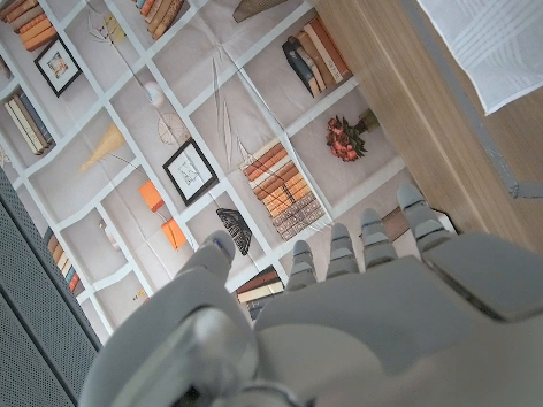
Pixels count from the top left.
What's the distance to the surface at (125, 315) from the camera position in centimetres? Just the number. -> 63.7
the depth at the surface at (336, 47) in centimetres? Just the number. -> 52.1
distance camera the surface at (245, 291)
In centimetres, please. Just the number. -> 57.3
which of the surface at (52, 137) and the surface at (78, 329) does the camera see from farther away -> surface at (78, 329)
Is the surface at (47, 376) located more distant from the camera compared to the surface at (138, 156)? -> Yes.
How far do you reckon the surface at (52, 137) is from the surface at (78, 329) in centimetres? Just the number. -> 102.1
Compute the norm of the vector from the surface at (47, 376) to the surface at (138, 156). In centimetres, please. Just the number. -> 109.4
